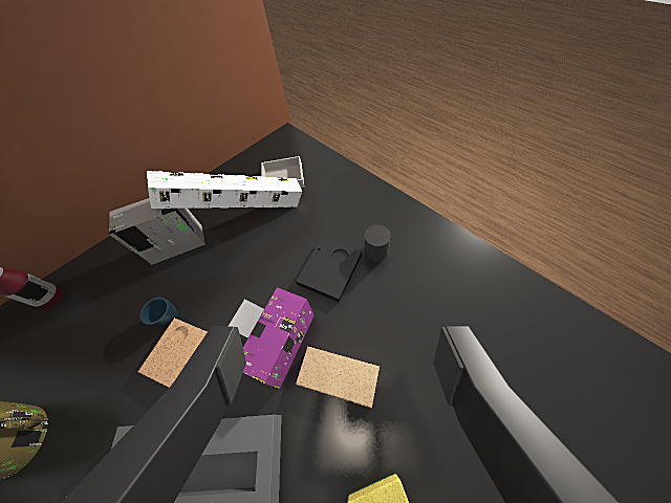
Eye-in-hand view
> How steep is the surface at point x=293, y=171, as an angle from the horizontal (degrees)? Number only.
1
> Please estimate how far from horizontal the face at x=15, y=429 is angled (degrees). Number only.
87
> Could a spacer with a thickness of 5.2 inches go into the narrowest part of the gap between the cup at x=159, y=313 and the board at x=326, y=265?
yes
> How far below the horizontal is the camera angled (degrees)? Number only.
59
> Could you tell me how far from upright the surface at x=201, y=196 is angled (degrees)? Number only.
0
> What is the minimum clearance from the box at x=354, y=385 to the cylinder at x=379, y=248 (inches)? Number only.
7.0
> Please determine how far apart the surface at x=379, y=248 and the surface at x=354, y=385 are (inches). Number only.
8.3
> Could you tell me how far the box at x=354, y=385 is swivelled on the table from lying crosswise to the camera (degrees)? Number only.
16
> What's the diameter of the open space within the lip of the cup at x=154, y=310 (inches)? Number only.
1.5
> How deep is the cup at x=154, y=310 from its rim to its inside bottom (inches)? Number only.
1.3
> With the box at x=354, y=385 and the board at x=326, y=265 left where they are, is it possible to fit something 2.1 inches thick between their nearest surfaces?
yes
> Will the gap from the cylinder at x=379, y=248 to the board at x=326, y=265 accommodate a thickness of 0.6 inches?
no
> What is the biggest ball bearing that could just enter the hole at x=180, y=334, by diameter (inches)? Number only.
1.0
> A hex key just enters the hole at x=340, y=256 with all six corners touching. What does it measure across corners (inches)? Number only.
1.2
